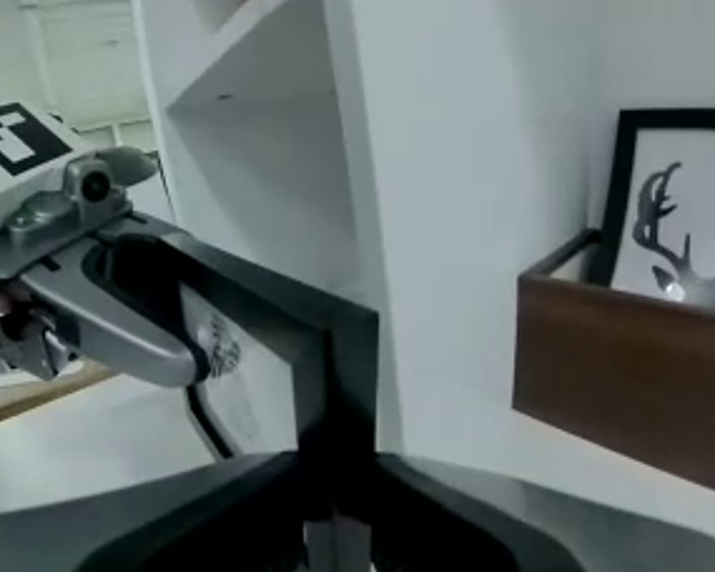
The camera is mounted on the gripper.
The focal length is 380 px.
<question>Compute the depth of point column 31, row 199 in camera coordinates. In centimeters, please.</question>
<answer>16.1 cm</answer>
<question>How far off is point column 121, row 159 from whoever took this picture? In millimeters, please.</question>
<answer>818 mm</answer>
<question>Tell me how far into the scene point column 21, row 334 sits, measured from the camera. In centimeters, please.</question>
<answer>17.2 cm</answer>
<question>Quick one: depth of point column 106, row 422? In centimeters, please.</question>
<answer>27.1 cm</answer>
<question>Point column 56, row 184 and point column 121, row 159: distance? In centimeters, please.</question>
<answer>80.9 cm</answer>
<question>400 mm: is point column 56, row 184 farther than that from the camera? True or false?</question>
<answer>False</answer>
